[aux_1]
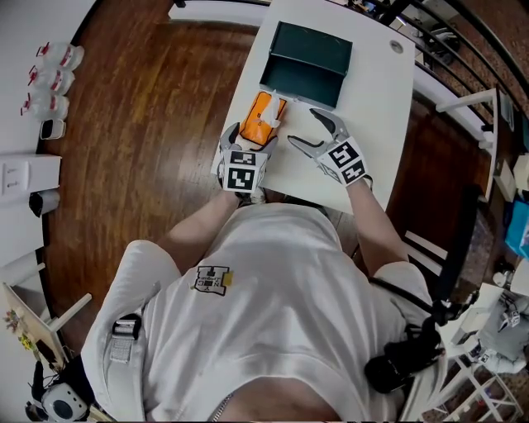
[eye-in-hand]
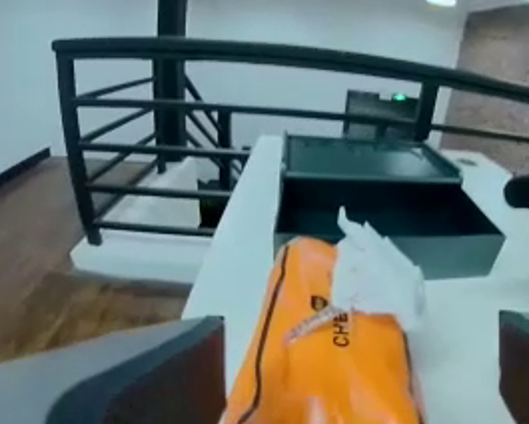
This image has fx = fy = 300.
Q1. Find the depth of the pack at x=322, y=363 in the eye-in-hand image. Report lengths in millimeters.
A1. 134 mm

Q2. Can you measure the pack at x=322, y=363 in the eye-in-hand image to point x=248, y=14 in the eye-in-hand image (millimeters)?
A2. 6087 mm

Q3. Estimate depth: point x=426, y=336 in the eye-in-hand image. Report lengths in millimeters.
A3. 224 mm

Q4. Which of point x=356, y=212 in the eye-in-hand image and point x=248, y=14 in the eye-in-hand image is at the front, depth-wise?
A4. point x=356, y=212 in the eye-in-hand image

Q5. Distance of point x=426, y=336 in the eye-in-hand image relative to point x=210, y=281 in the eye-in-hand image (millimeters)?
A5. 201 mm

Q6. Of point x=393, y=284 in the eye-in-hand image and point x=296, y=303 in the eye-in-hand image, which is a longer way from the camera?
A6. point x=296, y=303 in the eye-in-hand image

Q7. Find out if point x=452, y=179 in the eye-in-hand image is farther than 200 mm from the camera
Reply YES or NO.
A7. YES

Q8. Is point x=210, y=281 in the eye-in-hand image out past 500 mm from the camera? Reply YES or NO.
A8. NO

